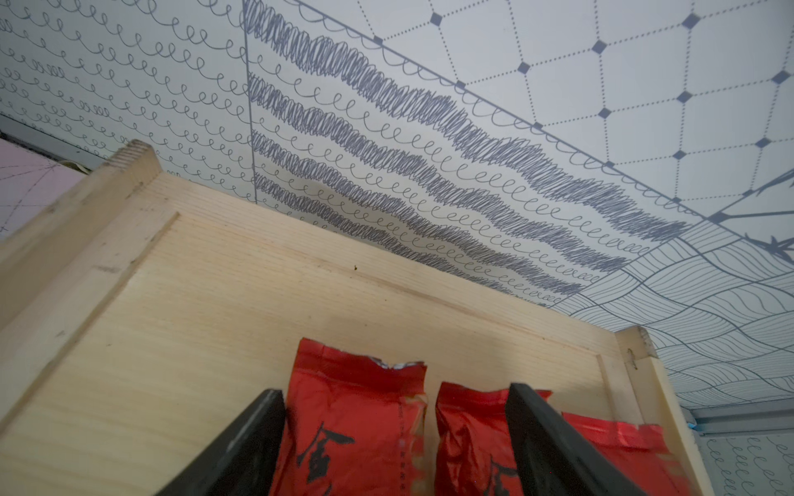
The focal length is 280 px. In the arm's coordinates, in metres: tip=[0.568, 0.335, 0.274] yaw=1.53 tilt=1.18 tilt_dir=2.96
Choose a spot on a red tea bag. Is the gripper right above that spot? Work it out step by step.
Red tea bag: at (329, 450)
Going straight down, the gripper lands at: (370, 418)
Offset right in the picture ≈ -0.019 m
Offset up in the picture ≈ -0.014 m
Picture right, in the arm's axes = (cos(yaw), sin(yaw)) = (cos(1.53), sin(1.53)) = (0.041, 0.999)
Picture up, in the arm's axes = (-sin(yaw), cos(yaw)) = (-0.999, 0.041)
Move = offset right · picture right + offset up · picture up = -0.019 · (0.041, 0.999) + (-0.014) · (-0.999, 0.041) = (0.013, -0.020) m
Goal = tip + move = (0.568, 0.335) + (0.013, -0.020) = (0.581, 0.315) m
Distance to move = √(0.013² + (-0.020)²) = 0.024 m
Lined up (within 0.02 m)? 0.024 ≥ 0.02, so no
